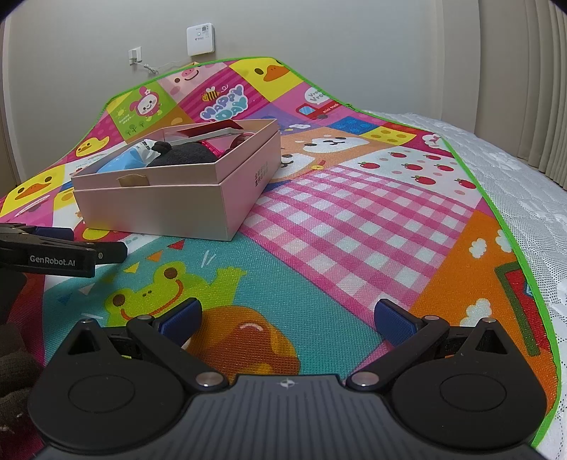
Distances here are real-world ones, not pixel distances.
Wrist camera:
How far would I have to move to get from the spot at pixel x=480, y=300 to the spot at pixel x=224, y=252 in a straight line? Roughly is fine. 190 mm
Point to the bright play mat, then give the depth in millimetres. x=354, y=219, 230 mm
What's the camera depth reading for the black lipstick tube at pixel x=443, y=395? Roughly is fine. Black lipstick tube not visible
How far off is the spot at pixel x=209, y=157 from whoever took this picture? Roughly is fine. 211 mm
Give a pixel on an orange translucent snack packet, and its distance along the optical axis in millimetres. Not visible
